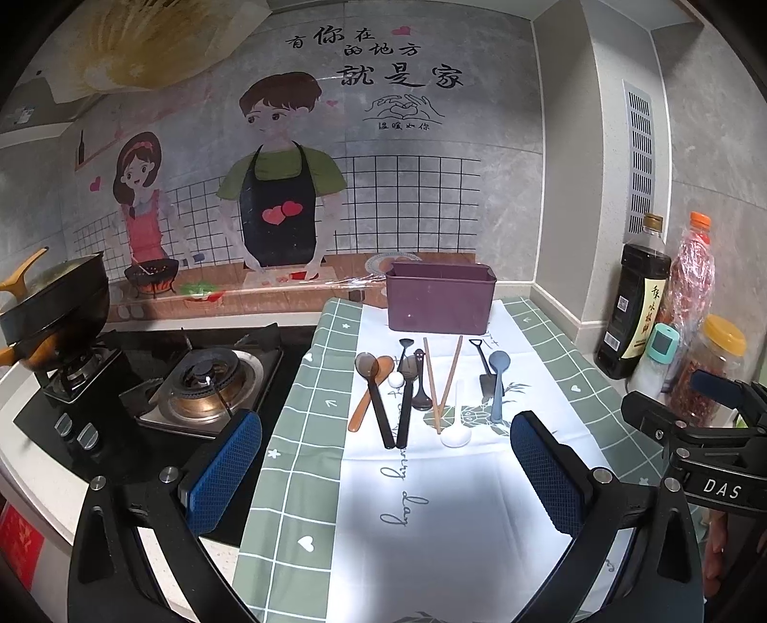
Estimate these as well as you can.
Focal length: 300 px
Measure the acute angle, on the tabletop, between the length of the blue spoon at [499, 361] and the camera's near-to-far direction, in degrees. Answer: around 16°
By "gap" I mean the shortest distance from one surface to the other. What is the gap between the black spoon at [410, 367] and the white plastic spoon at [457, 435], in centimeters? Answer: around 3.7 cm
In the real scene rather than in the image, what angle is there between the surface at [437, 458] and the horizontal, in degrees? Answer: around 0°
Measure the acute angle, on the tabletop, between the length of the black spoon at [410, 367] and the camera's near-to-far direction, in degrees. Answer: around 11°
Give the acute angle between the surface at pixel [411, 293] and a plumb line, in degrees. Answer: around 4°
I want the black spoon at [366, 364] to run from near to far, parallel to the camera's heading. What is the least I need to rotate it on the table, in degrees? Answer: around 16°
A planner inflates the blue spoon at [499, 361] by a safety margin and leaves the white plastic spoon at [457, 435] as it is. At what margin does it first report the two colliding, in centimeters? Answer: around 3.1 cm
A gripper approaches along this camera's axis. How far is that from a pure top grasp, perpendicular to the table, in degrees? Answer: around 64°
